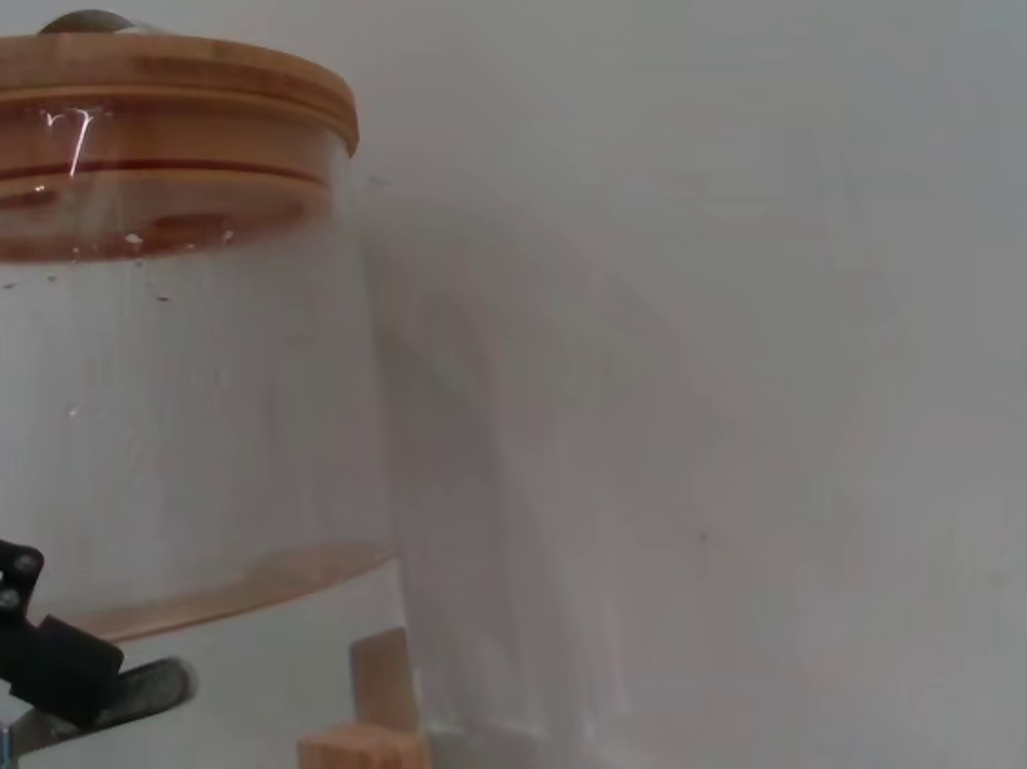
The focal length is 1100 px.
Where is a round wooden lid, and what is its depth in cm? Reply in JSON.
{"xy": [165, 110], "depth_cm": 27.5}
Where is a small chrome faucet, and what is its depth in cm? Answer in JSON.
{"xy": [130, 695], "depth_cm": 27.5}
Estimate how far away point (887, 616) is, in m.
0.362
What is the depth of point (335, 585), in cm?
30.9
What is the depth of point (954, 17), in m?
0.352
